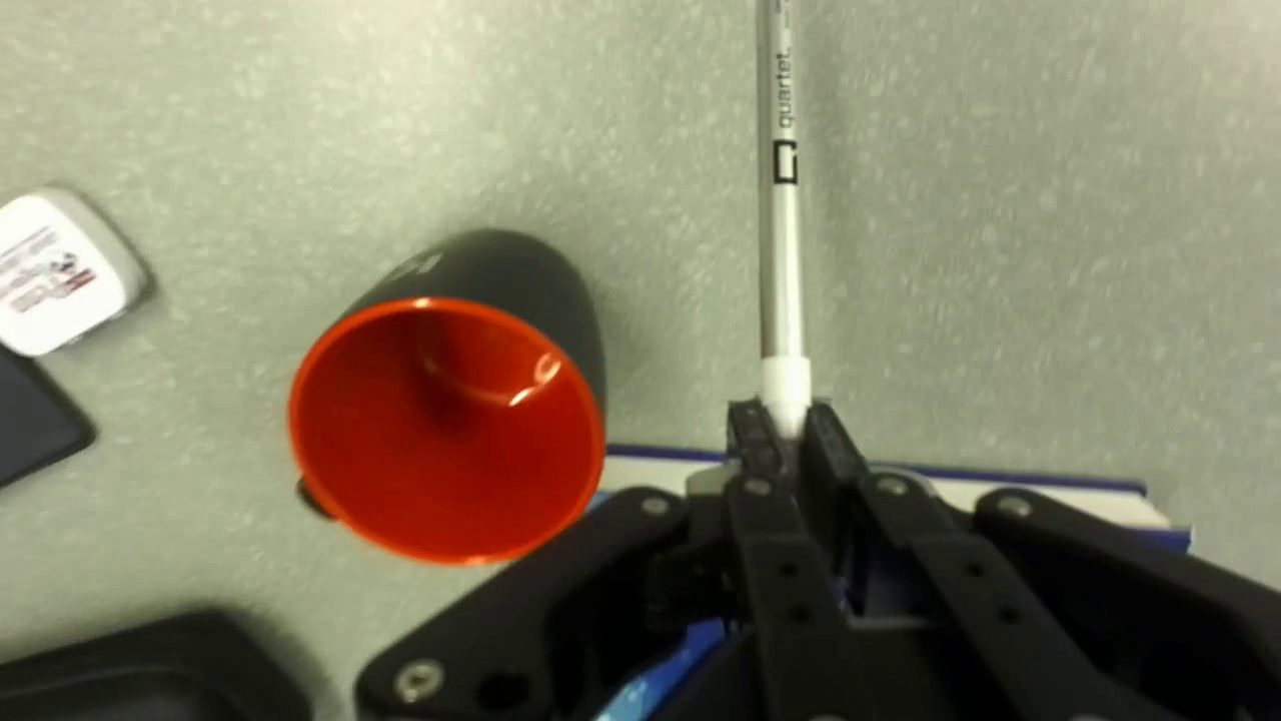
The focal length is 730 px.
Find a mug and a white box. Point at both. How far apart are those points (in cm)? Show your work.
Mug: at (450, 432), depth ≈ 27.1 cm
White box: at (65, 270), depth ≈ 26.0 cm
Difference in the image plane ≈ 14.6 cm
Depth difference = 27.1 - 26.0 = 1.1 cm
Total distance = √(difference in the image plane² + depth difference²) = √(14.6² + 1.1²) = 14.6 cm
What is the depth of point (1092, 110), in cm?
24.7
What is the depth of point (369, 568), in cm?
34.3
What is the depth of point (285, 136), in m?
0.25
